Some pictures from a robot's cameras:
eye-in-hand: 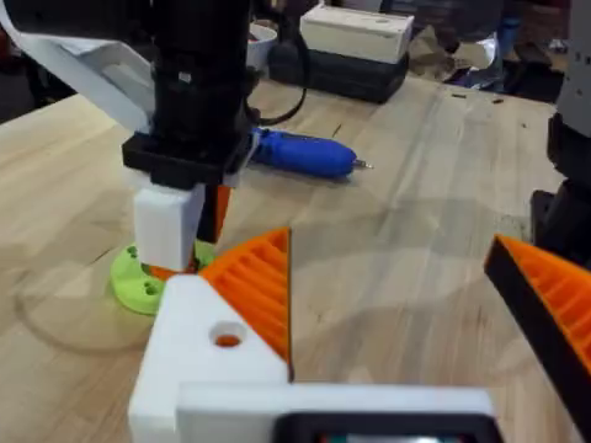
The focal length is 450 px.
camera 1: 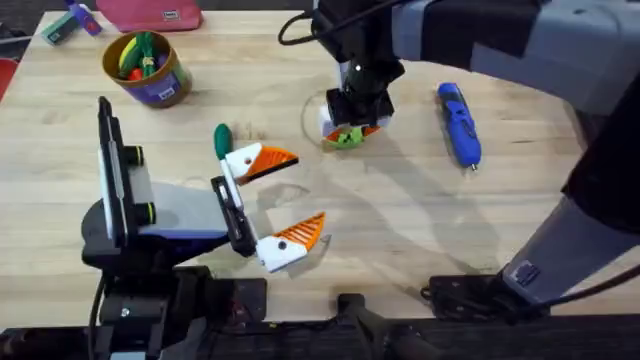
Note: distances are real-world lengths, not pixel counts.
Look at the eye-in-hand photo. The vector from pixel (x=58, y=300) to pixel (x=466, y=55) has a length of 1047 mm.
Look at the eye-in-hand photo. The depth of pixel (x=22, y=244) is 420 mm.
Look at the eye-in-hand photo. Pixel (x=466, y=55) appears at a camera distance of 1087 mm.
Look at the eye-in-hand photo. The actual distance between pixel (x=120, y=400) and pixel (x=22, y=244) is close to 211 mm.
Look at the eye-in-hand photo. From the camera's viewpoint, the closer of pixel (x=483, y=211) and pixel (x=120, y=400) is pixel (x=120, y=400).
